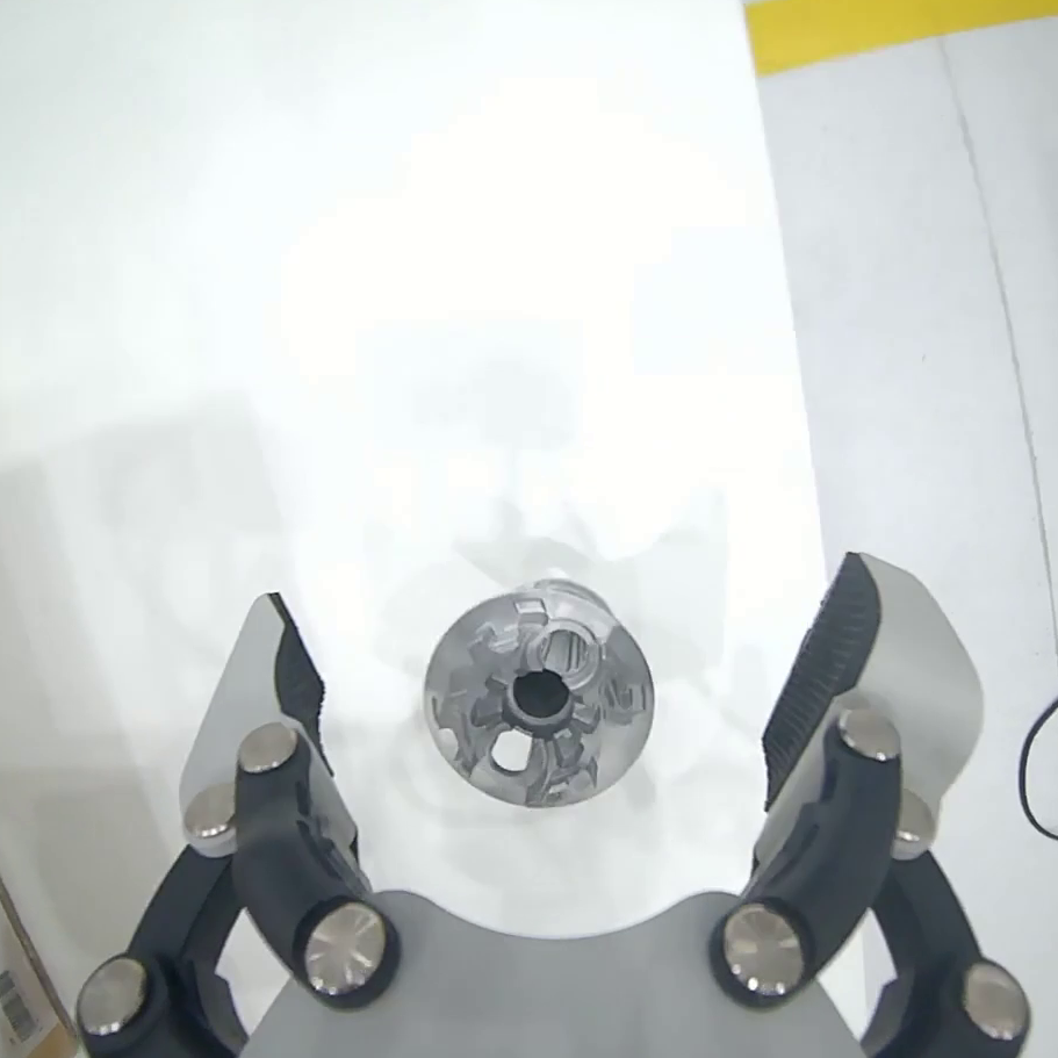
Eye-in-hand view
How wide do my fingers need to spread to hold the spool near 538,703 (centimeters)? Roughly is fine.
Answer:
Around 6 cm
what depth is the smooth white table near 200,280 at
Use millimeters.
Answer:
Around 177 mm
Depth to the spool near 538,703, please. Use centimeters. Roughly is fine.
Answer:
Around 14 cm
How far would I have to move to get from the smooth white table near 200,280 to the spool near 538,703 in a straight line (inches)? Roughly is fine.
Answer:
Around 7 in
